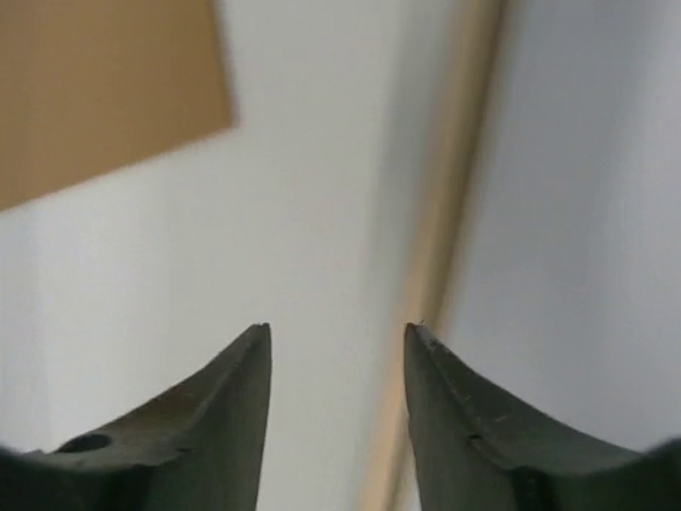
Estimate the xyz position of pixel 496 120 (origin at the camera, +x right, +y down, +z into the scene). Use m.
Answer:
(0.068, -0.059, 0.250)

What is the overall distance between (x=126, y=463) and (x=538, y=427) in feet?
0.181

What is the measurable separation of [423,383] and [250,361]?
0.037 m

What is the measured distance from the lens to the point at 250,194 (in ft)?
1.076

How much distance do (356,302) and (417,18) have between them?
141 mm

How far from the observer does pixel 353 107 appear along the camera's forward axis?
0.288 m

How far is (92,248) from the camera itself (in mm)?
413

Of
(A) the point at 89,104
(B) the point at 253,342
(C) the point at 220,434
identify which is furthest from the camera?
(A) the point at 89,104

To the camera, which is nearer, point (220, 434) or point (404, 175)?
point (220, 434)

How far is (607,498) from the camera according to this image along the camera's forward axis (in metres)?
0.043

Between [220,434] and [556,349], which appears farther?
[556,349]

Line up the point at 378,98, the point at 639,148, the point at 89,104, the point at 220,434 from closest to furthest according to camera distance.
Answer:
1. the point at 220,434
2. the point at 639,148
3. the point at 378,98
4. the point at 89,104

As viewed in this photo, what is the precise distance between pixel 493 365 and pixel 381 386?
0.061 meters

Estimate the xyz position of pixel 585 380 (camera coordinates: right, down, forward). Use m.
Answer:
(0.103, 0.053, 0.237)

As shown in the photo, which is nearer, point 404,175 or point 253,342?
point 253,342

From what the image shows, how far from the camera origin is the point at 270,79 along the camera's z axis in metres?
0.315

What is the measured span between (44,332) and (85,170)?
143 millimetres

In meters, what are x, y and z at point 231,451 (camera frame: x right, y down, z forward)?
(-0.019, 0.034, 0.098)

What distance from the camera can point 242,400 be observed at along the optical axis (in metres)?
0.109

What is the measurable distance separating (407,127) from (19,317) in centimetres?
38.1

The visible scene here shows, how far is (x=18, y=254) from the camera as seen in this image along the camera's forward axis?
1.533 feet

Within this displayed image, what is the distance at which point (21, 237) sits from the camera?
46.3cm

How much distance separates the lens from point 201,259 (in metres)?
0.353
